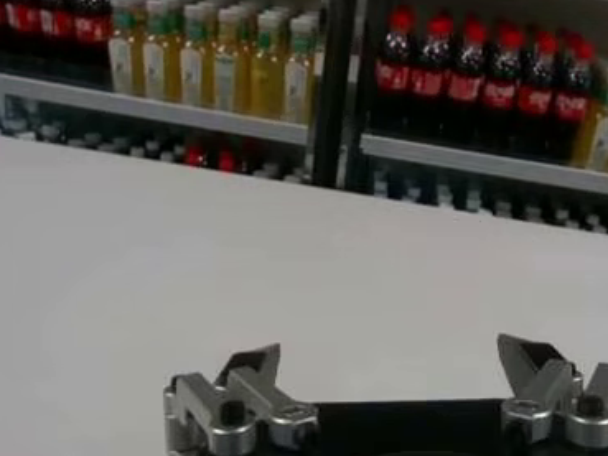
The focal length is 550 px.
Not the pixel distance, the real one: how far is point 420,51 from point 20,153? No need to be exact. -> 72 cm
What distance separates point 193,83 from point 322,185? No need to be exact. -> 35 cm
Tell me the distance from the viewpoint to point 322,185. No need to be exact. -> 107 cm
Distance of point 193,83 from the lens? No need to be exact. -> 116 cm
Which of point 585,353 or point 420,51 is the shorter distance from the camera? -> Point 585,353
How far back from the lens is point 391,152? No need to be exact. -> 108 cm
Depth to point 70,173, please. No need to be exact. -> 61 cm
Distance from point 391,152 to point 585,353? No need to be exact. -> 74 cm
